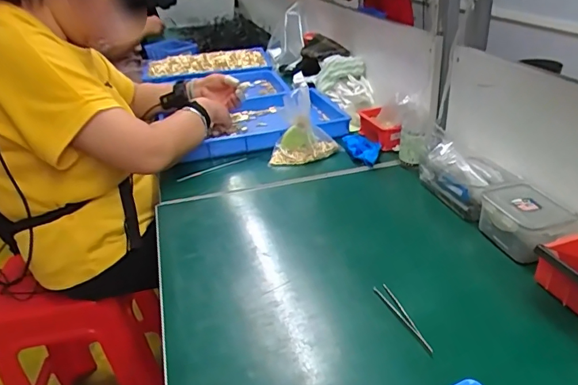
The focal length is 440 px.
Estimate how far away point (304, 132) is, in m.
0.90
